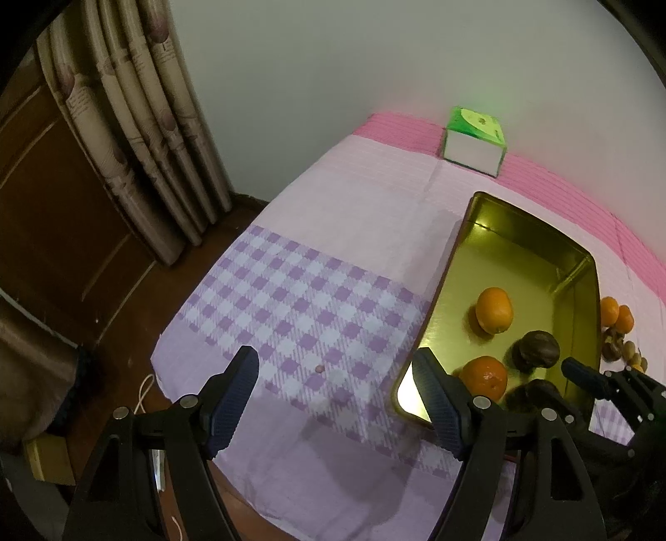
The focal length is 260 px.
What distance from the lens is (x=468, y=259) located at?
0.24m

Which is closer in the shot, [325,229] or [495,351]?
[495,351]

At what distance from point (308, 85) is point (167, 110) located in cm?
51.6

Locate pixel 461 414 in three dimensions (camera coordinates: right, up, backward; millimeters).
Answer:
(40, -42, -66)

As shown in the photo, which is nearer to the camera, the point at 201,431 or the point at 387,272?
the point at 201,431

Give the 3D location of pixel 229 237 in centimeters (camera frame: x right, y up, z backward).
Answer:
(-44.1, 18.6, -101.1)

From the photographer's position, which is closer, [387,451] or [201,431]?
[201,431]

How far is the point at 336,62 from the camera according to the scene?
15.41 inches

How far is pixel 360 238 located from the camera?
0.26 metres

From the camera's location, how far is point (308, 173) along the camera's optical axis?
0.33 meters

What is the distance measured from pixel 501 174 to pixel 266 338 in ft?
1.36

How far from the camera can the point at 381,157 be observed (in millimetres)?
347

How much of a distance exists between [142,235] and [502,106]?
111.2cm

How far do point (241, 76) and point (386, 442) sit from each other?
82.4cm

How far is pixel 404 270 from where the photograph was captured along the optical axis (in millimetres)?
238

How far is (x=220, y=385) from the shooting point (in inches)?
3.12

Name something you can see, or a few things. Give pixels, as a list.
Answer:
- curtain (137, 125)

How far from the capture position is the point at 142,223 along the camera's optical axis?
702 millimetres
